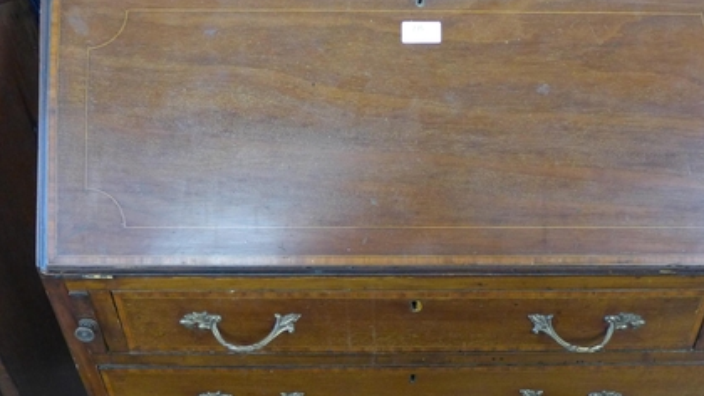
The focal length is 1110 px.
**How far is the mahogany bureau from where the picture was taken? Answer in centimetres. A rough figure will do.**
114

**Let me know the depth of the top drawer at x=409, y=321. Answer in centimetres. A rough figure will do.**
119

